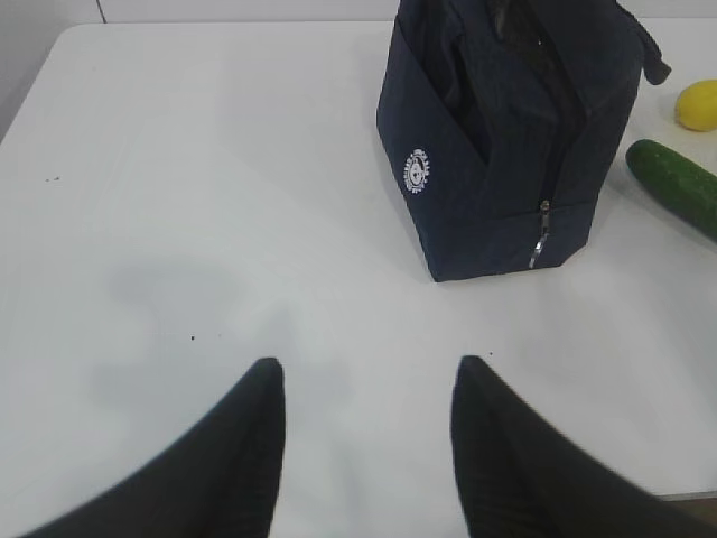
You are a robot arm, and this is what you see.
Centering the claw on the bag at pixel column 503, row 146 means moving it 8.1 cm right and 1.4 cm up.
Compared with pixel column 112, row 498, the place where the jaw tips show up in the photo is higher.
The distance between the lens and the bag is 32.2 cm.
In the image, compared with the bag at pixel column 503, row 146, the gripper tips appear lower.
